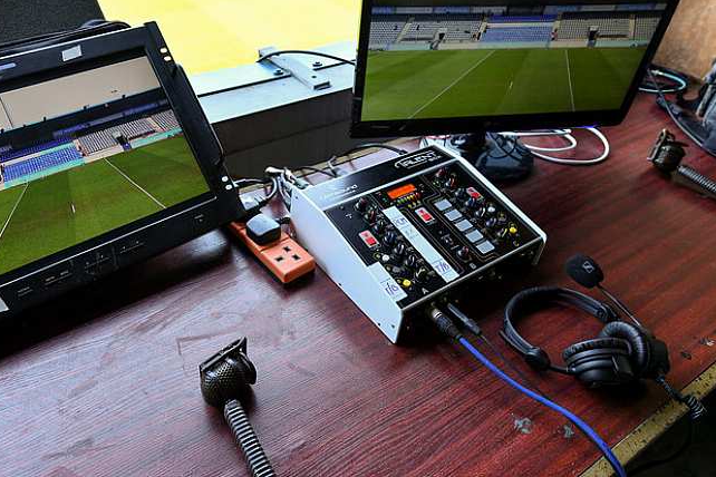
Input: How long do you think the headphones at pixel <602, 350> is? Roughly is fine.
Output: Roughly 23 centimetres.
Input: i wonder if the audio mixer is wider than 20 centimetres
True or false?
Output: True
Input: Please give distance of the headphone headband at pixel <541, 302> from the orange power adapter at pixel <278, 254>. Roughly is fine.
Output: Best guess: 33 centimetres.
